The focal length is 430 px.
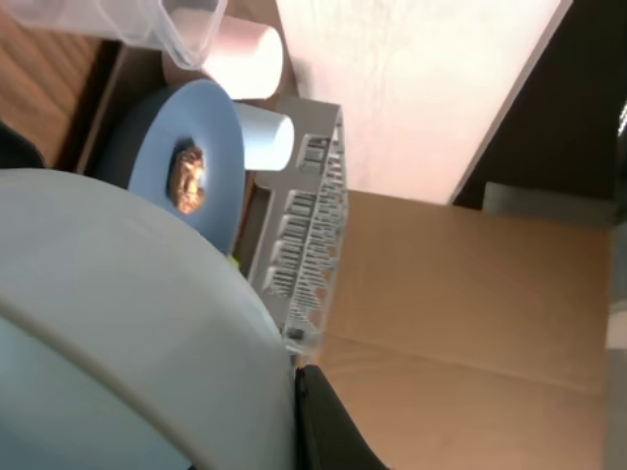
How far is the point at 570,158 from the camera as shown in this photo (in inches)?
38.94

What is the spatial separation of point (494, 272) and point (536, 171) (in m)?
0.272

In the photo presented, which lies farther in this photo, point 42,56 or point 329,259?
point 329,259

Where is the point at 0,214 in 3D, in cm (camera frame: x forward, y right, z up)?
(5.8, -4.5, 0.3)

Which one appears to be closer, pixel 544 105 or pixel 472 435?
pixel 544 105

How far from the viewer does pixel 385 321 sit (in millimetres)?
1142

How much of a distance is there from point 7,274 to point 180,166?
335mm

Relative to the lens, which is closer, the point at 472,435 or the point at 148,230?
the point at 148,230

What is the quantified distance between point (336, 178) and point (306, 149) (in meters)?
0.272

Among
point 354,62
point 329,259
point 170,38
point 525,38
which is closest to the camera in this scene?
point 170,38

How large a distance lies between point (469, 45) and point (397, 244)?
2.154ft

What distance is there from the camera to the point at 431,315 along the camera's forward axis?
3.712 feet

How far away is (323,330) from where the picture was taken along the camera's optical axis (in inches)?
45.48

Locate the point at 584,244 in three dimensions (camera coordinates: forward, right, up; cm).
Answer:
(112.4, 69.2, -2.5)

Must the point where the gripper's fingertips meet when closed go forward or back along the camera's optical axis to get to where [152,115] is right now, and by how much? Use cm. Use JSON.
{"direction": "forward", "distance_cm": 16.6}

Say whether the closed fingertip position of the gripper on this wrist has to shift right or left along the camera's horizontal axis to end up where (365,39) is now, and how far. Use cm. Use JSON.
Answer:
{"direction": "right", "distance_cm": 8.3}

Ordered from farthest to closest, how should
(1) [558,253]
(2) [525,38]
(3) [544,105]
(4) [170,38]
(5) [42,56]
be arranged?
1. (1) [558,253]
2. (3) [544,105]
3. (2) [525,38]
4. (5) [42,56]
5. (4) [170,38]

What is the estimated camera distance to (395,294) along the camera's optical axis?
115.8 cm

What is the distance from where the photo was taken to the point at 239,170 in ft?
1.398

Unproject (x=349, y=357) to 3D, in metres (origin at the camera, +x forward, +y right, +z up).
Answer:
(1.130, 0.093, -0.323)

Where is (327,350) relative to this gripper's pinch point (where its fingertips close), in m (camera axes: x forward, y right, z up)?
(1.046, 0.042, -0.276)

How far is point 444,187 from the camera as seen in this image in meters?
1.105

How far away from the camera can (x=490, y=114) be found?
0.767 m

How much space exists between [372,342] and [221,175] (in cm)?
82.6

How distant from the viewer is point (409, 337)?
1124 millimetres

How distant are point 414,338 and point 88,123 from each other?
100.5 centimetres

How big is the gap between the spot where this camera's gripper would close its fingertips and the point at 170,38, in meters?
0.159
